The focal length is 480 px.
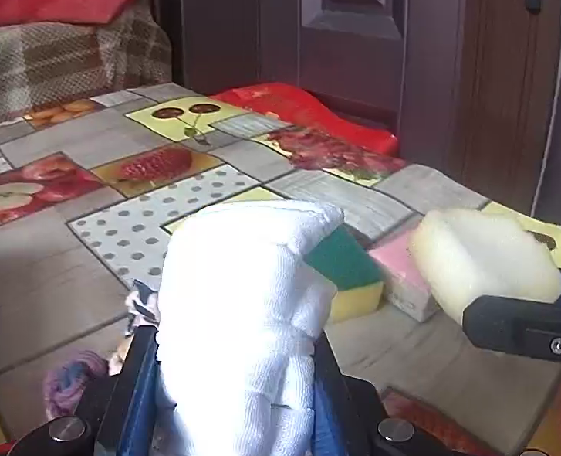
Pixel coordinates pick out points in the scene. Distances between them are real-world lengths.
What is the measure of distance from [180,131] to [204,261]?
43.4cm

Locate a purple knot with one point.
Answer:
(72, 380)

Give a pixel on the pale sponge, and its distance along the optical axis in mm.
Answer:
(483, 263), 167 mm

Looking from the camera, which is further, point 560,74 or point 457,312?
point 560,74

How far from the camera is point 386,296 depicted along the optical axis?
0.274 meters

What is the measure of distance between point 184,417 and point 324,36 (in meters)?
0.790

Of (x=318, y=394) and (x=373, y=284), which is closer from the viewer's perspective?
(x=318, y=394)

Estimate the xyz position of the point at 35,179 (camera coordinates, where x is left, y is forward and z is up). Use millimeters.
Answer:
(233, 410, 47)

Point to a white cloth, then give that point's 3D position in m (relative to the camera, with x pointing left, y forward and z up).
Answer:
(245, 341), at (0.007, 0.092, -0.022)

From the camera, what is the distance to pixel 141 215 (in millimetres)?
355

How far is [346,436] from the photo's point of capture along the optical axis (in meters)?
0.076

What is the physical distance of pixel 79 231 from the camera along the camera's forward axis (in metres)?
0.330

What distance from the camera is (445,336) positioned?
25.1 centimetres

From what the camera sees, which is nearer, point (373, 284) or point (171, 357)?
point (171, 357)

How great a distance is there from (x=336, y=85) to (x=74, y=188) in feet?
1.783

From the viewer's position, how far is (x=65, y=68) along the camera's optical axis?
64.2cm

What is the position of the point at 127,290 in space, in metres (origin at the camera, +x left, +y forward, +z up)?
(0.092, 0.277, -0.038)

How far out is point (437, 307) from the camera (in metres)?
0.259

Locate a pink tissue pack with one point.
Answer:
(402,276)

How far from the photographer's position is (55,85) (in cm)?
64.5

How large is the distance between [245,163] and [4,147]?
11.39 inches

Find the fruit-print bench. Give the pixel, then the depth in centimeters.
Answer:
[49,263], 29.3 centimeters
